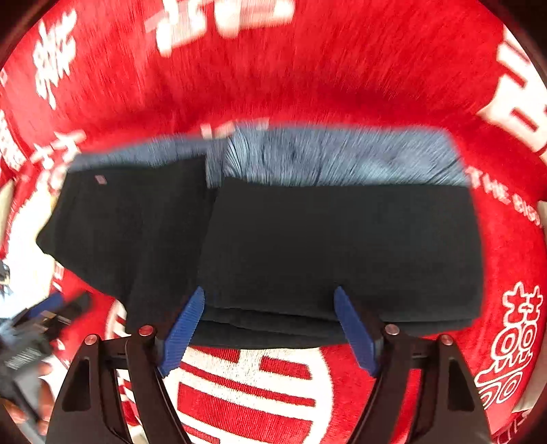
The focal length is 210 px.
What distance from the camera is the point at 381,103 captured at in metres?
0.19

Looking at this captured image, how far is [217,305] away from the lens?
12.8 centimetres

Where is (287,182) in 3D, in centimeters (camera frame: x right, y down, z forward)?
(1.5, -3.7, 15.5)

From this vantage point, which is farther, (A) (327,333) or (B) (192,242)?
(B) (192,242)

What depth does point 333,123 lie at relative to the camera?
21.9 centimetres

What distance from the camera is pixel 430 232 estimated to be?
0.393ft

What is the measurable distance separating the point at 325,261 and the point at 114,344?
12.4cm

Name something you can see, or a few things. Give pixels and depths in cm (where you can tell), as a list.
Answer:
- grey-blue band (325, 157)
- white round emblem (246, 386): 14.2 cm
- pants (307, 246): 13.2 cm

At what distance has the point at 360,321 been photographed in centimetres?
7.7

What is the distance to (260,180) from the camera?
15.9 cm

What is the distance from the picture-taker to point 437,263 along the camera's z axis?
0.361 ft

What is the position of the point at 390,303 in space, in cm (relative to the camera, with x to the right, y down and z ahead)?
(7.5, 4.4, 10.6)

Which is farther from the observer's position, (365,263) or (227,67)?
(227,67)

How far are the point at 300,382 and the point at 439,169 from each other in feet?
0.69

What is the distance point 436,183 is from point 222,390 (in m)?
0.26

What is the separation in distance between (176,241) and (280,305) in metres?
0.11

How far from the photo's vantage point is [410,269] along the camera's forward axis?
0.11 m
